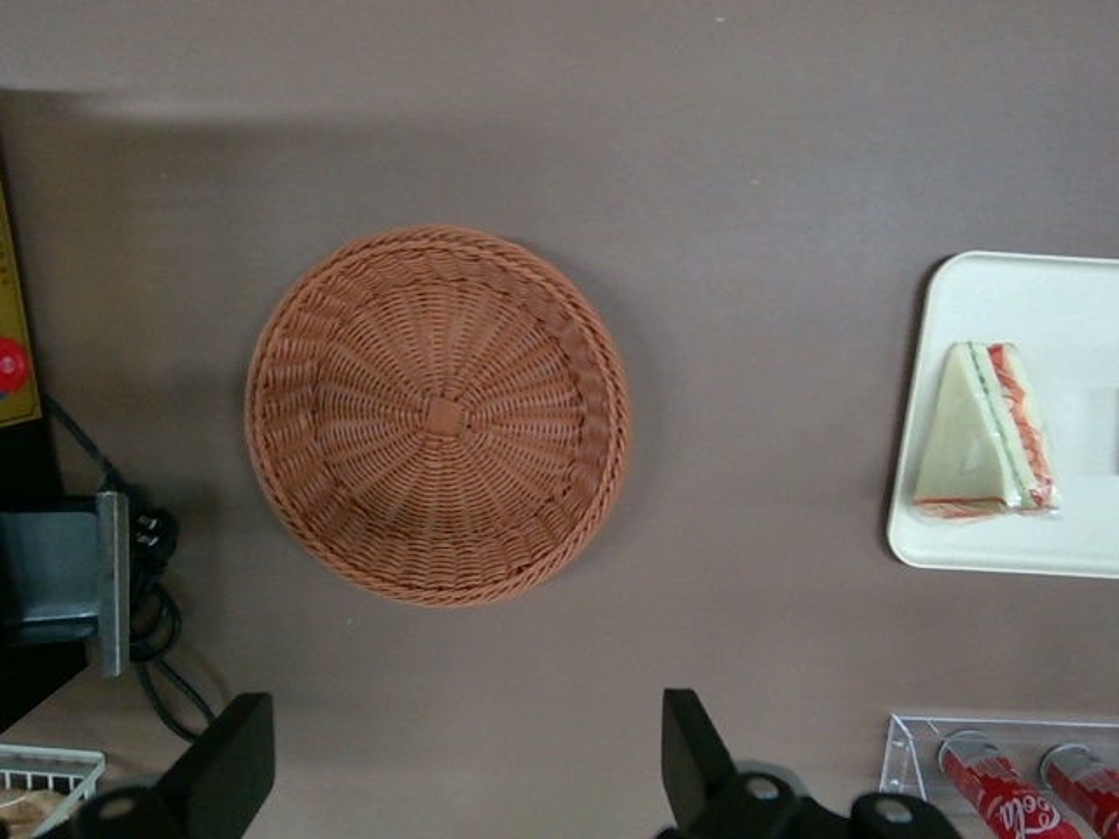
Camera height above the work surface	22 inches.
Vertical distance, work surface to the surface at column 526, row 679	0 inches.
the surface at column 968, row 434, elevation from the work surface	2 inches.
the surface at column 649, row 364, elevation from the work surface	0 inches.
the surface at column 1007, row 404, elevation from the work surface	2 inches.
